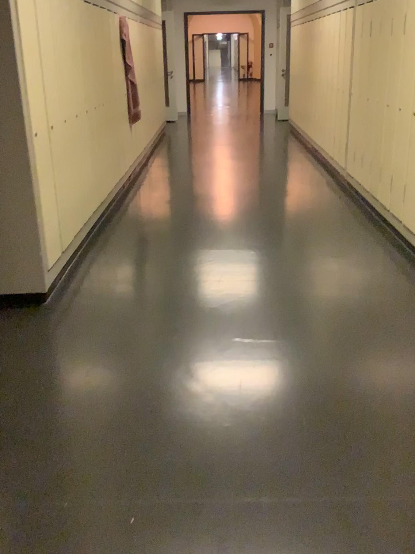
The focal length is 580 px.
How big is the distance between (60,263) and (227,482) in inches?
84.3

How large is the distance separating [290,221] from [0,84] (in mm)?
2597

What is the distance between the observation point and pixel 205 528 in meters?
1.82

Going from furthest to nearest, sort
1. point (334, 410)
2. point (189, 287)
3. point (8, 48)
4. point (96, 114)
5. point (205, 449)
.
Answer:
point (96, 114) → point (189, 287) → point (8, 48) → point (334, 410) → point (205, 449)

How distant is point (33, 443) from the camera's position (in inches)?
87.5

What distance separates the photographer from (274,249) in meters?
4.17

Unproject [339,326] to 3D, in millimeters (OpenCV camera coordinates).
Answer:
(697, 256, 3069)

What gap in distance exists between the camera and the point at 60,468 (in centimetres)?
209

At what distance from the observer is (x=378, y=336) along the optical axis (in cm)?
295

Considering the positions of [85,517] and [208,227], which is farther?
[208,227]

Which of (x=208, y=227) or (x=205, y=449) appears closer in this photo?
(x=205, y=449)

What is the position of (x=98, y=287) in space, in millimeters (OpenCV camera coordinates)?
(-675, 65, 3623)

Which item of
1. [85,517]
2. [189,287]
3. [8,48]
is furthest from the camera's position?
[189,287]

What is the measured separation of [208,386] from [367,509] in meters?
0.89

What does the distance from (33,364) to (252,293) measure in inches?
52.8

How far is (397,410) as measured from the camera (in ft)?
7.76

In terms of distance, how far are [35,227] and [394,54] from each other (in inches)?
113

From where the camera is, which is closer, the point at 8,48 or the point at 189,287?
the point at 8,48

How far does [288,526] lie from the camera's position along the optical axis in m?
1.83

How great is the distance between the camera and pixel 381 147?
4.62 meters

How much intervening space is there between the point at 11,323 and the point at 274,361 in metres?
1.46

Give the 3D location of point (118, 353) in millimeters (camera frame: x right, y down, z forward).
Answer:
(-436, 371, 2862)

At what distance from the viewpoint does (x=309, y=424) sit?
230 cm
